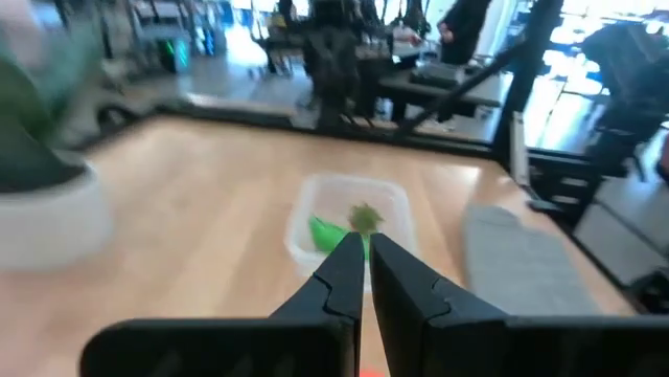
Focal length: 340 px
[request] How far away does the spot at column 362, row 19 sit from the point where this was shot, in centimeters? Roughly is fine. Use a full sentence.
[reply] The z-distance from the camera to the spot at column 362, row 19 is 52 centimeters.
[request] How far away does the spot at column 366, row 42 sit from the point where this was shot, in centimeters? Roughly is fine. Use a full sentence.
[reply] The z-distance from the camera to the spot at column 366, row 42 is 52 centimeters.
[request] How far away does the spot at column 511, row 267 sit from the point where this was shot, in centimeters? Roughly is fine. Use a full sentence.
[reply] The z-distance from the camera to the spot at column 511, row 267 is 39 centimeters.
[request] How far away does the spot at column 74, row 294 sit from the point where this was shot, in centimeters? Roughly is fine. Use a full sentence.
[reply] The z-distance from the camera to the spot at column 74, row 294 is 30 centimeters.
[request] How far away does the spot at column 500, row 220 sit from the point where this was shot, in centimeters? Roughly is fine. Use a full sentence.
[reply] The z-distance from the camera to the spot at column 500, row 220 is 46 centimeters.
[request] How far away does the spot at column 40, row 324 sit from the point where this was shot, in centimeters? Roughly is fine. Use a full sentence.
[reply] The z-distance from the camera to the spot at column 40, row 324 is 27 centimeters.
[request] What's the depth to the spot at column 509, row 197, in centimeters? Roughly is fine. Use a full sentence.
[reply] From the viewpoint of this photo, the spot at column 509, row 197 is 59 centimeters away.
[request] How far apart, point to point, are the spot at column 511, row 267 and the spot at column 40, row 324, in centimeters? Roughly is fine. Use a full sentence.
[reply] The straight-line distance between the spot at column 511, row 267 and the spot at column 40, row 324 is 45 centimeters.
